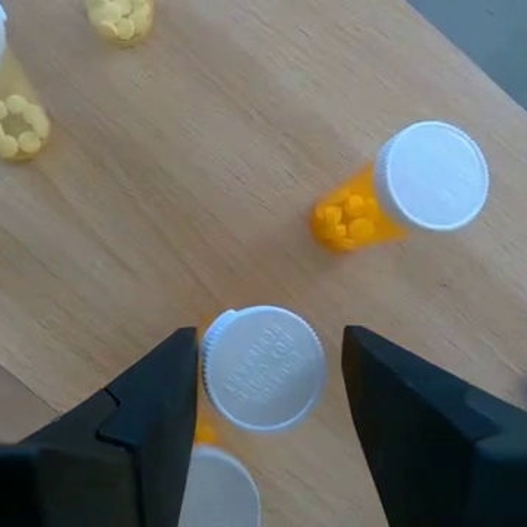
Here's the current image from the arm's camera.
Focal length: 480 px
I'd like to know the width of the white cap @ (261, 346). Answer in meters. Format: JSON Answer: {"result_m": 0.025}
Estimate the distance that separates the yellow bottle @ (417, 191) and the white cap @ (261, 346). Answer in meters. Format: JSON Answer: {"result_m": 0.051}
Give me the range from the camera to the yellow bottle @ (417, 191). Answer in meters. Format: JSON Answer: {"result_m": 0.108}
